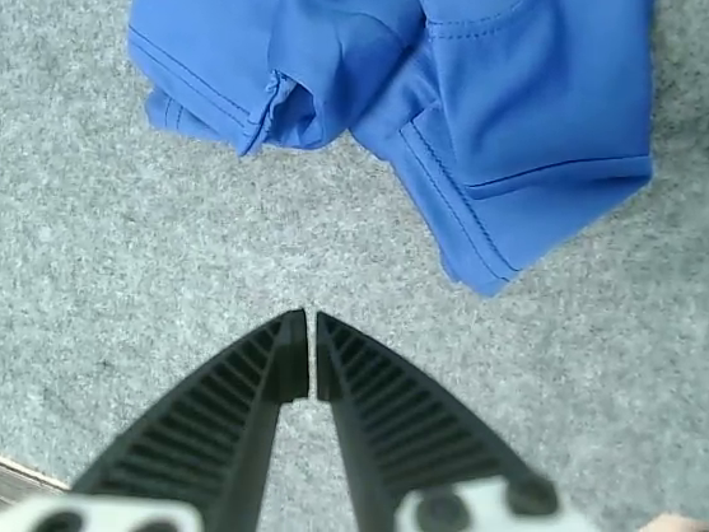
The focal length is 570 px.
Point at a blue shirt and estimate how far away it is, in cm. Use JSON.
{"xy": [444, 87], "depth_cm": 18.9}
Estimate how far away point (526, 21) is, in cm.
19.1
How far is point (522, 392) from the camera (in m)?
0.245
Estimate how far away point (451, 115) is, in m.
0.190
